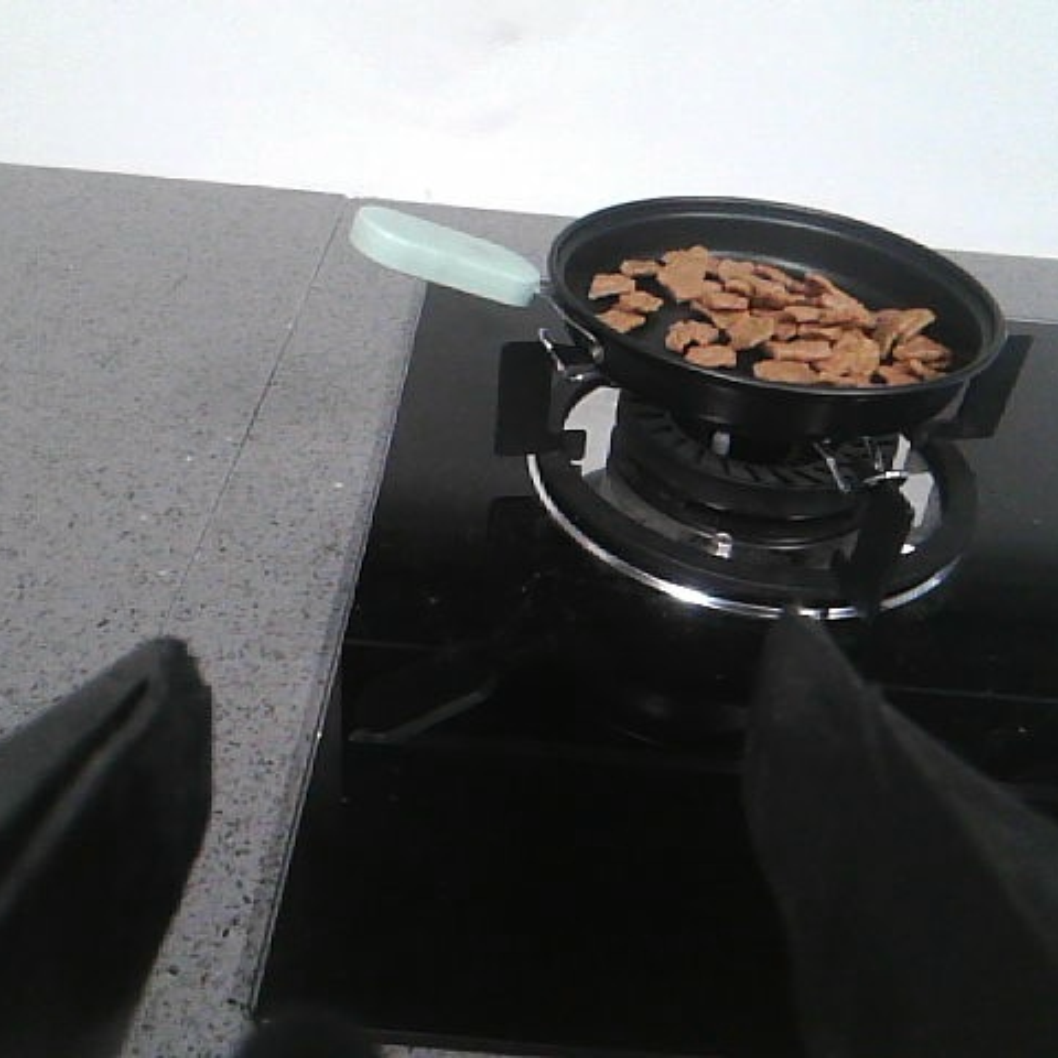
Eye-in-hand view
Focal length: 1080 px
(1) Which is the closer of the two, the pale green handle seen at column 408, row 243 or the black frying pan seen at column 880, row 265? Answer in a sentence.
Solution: Between the pale green handle seen at column 408, row 243 and the black frying pan seen at column 880, row 265, the one more in the foreground is the pale green handle.
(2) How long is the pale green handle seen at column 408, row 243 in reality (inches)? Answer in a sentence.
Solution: In real life, the pale green handle seen at column 408, row 243 is about 2.4 inches long.
